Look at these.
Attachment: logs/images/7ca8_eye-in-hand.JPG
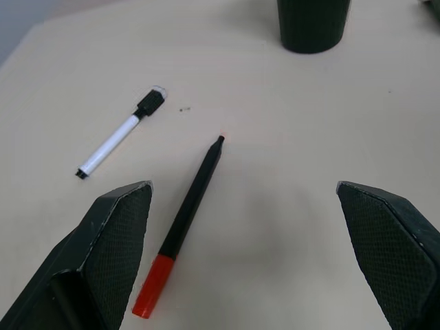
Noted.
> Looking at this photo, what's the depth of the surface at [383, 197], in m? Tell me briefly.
I'd say 0.077 meters.
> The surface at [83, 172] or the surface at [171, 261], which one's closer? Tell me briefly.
The surface at [171, 261] is closest.
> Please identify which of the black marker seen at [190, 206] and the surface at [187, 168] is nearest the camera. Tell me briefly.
Going with the black marker seen at [190, 206].
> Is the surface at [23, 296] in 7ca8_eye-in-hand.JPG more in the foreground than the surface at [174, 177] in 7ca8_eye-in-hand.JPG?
Yes
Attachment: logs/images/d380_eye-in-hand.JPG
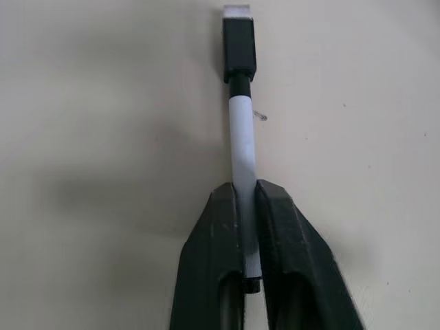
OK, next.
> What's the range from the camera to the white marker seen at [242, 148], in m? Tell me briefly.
Roughly 0.097 meters.
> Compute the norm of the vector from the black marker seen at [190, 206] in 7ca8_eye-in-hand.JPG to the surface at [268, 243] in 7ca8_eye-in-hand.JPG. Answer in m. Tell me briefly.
0.056 meters or so.
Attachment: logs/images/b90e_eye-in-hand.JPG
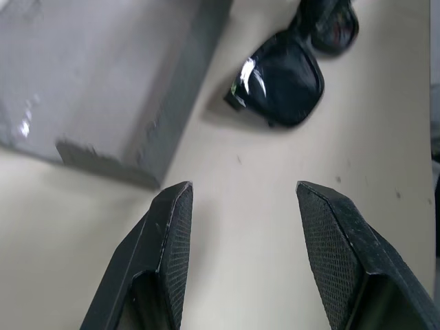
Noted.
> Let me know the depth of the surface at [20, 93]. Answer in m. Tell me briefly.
Roughly 0.176 meters.
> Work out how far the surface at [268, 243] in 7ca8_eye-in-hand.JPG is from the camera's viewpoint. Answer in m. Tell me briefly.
Approximately 0.148 meters.
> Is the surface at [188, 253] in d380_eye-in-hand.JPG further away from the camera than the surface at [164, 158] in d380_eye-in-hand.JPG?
No
